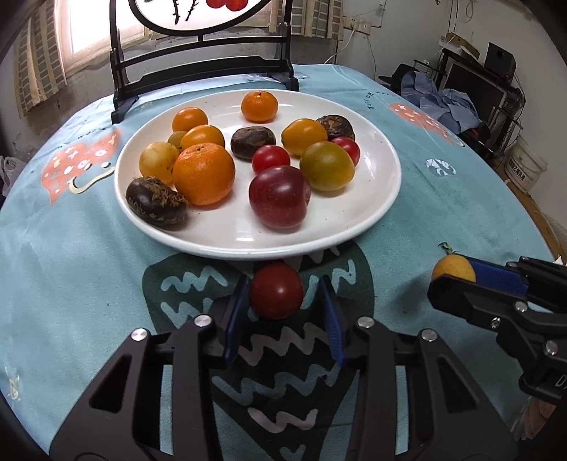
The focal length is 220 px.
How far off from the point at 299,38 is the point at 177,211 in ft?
3.638

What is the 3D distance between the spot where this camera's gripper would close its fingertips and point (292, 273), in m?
0.021

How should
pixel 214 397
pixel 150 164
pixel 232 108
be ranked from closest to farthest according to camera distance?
pixel 214 397
pixel 150 164
pixel 232 108

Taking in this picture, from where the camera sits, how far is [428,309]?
0.392ft

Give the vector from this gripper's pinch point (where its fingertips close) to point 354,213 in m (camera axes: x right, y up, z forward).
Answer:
(0.051, 0.043, 0.020)

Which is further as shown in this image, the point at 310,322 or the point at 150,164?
the point at 150,164

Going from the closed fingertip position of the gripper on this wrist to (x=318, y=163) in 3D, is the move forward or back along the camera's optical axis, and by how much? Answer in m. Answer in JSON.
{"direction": "forward", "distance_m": 0.019}

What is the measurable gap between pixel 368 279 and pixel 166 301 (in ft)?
0.419

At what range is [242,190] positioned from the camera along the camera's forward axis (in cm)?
16.7

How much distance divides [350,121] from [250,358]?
250 mm

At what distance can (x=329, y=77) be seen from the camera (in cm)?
43.6

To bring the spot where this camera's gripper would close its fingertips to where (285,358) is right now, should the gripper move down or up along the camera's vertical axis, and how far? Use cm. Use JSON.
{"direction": "down", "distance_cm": 3.7}

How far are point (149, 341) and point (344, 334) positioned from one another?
74mm

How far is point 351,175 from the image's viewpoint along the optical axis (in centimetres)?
15.9

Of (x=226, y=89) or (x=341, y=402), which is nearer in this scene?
(x=341, y=402)

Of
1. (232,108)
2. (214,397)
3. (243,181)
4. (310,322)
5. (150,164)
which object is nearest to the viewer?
(214,397)

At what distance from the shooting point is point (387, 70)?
3.252 feet

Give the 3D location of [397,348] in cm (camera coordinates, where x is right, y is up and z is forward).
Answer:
(4.3, -4.7, 6.4)

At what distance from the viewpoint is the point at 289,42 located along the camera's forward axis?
324mm

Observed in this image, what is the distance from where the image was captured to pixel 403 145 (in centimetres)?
23.7

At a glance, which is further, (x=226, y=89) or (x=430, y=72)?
(x=430, y=72)

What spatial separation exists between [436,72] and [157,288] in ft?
5.528

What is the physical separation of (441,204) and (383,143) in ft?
0.297

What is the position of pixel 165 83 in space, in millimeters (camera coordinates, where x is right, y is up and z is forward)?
(-232, 279, 316)

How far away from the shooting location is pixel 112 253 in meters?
0.124

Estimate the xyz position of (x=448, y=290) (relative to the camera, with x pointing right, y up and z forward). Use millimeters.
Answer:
(76, -30, 76)

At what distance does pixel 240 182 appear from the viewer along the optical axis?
0.172 metres
